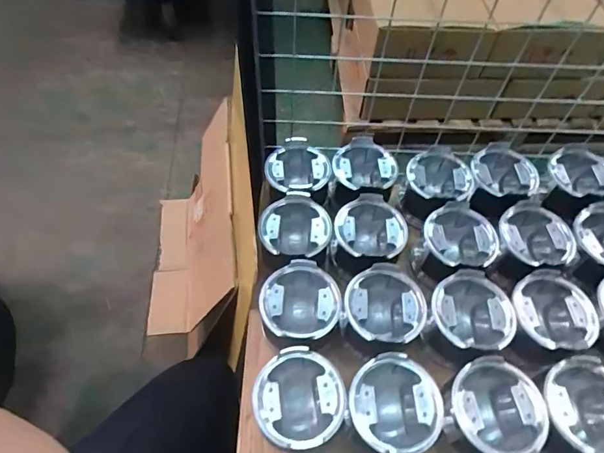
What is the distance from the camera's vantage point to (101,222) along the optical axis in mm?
1397

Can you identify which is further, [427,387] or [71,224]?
[71,224]

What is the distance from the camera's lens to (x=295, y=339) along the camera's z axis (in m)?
0.473

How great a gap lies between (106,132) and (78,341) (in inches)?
31.79

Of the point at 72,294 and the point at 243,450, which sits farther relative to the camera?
the point at 72,294

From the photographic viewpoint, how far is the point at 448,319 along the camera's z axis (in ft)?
1.665

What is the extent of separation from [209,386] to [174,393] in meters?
0.051

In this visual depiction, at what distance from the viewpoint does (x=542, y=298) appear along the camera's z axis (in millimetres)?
563

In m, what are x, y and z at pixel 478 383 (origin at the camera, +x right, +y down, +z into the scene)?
(0.208, 0.186, 0.498)

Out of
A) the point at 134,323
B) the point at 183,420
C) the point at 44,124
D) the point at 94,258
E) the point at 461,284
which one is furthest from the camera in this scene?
the point at 44,124

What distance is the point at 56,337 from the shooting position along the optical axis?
3.664 feet

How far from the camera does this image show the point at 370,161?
687mm

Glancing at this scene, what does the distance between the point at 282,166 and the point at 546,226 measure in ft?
1.295

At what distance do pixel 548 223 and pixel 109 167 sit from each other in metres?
1.374

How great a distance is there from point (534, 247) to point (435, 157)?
195 mm

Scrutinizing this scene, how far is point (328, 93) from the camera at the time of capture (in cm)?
62.4

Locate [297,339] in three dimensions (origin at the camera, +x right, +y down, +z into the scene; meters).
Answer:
(-0.006, 0.128, 0.475)

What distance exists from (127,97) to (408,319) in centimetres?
160.3

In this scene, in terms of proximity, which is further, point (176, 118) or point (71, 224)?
point (176, 118)

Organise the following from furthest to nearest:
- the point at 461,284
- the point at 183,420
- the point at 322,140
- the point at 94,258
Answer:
the point at 94,258 → the point at 322,140 → the point at 183,420 → the point at 461,284

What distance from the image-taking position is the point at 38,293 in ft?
3.889

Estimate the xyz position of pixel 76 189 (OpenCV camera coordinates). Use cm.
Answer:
(-77.3, -12.6, 142.4)

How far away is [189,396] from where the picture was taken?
617 millimetres
